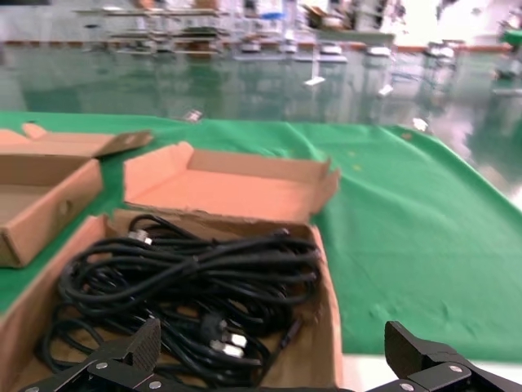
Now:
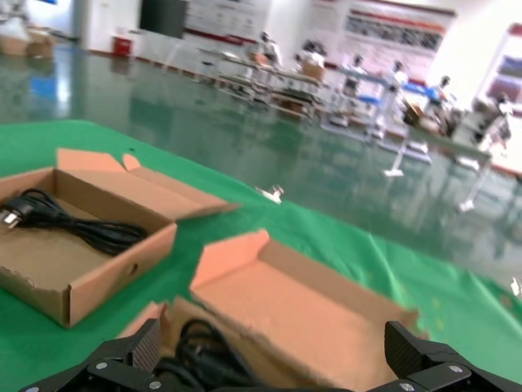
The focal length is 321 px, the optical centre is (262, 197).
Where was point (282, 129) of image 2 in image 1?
[198, 73]
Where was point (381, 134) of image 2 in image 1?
[294, 48]
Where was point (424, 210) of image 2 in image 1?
[351, 106]
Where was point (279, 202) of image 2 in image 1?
[198, 121]
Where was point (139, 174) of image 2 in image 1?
[48, 139]
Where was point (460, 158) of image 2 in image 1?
[371, 49]
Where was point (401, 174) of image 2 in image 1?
[323, 80]
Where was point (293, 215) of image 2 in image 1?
[213, 128]
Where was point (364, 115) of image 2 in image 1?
[272, 34]
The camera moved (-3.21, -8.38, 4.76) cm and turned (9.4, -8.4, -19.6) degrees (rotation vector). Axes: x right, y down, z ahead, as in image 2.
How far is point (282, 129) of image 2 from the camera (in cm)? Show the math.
In image 1: (198, 73)
Lens distortion: small
With the camera's turn undone = (198, 73) rotated by (-9.4, 8.4, 19.6) degrees = (281, 125)
Parallax in y = 125 - 129 = -4 px, too small to triangulate
Depth ≈ 415.6 cm
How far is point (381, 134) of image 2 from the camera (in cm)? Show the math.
In image 1: (294, 48)
Lens distortion: small
With the camera's turn undone = (294, 48) rotated by (-9.4, 8.4, 19.6) degrees = (378, 129)
Parallax in y = 129 - 134 = -5 px, too small to triangulate
Depth ≈ 448.8 cm
